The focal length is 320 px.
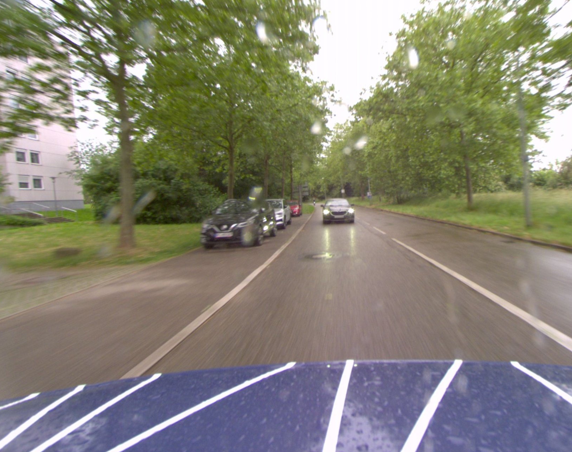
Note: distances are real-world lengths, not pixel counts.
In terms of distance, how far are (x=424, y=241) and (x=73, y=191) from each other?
44.9 meters

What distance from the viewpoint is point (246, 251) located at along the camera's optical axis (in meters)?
10.8

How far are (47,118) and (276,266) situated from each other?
9.63 meters

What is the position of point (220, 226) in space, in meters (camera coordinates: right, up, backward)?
(-1.80, 0.02, -10.34)

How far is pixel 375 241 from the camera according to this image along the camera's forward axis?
11395 millimetres

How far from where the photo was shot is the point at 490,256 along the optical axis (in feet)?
24.4

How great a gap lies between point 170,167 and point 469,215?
1966 centimetres

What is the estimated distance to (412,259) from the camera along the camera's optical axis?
305 inches

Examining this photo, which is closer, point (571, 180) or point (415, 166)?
point (415, 166)

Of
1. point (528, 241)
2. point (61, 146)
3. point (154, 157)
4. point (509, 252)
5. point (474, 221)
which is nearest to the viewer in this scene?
point (509, 252)

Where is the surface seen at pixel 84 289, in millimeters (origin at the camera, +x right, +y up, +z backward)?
(-3916, -1227, -7633)

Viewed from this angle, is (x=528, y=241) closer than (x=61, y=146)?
Yes

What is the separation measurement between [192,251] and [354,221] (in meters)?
10.9

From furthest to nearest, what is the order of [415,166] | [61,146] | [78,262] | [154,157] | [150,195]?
[61,146], [415,166], [150,195], [154,157], [78,262]

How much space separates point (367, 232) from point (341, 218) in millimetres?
4445

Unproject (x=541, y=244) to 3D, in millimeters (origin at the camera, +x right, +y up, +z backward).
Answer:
(6977, -561, -7610)

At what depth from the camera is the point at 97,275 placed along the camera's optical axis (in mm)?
9068

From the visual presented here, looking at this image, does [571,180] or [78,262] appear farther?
[571,180]

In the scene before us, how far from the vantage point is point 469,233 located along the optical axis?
1126 centimetres

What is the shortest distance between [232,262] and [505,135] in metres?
12.5

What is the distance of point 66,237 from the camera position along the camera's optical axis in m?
16.9

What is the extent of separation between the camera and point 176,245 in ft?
42.2

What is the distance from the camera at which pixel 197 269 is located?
8.58m
